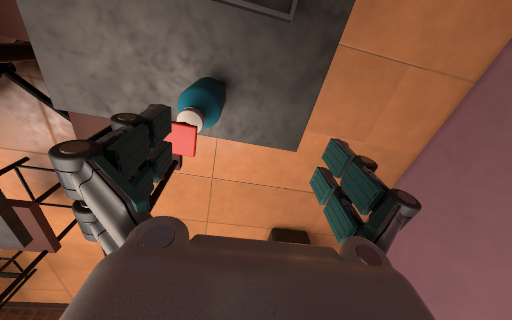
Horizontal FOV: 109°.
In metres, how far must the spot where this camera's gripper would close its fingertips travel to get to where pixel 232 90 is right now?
0.242

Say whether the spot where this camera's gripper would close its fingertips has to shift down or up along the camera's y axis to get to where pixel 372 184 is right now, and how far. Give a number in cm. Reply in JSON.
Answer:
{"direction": "down", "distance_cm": 2.1}

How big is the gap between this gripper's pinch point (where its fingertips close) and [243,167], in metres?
1.337

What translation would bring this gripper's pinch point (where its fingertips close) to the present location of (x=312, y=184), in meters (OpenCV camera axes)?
(0.055, 0.029, 0.013)

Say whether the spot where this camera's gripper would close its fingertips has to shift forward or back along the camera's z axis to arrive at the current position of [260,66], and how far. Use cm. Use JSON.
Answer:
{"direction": "forward", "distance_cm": 18.4}

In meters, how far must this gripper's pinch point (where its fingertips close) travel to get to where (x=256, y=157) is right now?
1.287

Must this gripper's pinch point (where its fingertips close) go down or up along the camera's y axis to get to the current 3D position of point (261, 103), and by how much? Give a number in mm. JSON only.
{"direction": "up", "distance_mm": 105}

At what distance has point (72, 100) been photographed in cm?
34.9

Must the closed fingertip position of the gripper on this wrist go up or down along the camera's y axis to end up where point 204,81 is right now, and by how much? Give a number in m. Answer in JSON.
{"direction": "up", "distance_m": 0.118}

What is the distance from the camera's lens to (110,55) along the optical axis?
1.026ft

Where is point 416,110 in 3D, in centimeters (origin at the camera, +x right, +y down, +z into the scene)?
(112.5, -34.7, 128.8)

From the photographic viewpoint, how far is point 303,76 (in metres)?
0.345

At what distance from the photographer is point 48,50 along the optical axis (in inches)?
12.01

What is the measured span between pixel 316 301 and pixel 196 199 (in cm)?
172.2

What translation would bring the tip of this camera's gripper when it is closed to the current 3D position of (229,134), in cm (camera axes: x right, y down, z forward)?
(-5.3, -4.8, 25.2)

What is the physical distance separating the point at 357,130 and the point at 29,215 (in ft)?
6.964

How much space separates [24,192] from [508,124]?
3389 mm

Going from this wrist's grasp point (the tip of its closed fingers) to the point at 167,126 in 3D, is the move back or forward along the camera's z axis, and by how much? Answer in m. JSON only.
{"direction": "back", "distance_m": 0.024}

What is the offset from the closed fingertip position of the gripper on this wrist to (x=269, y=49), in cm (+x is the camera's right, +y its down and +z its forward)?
(2.8, -18.4, 17.0)

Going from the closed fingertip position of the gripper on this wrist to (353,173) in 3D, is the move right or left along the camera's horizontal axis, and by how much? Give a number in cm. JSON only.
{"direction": "right", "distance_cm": 6.5}
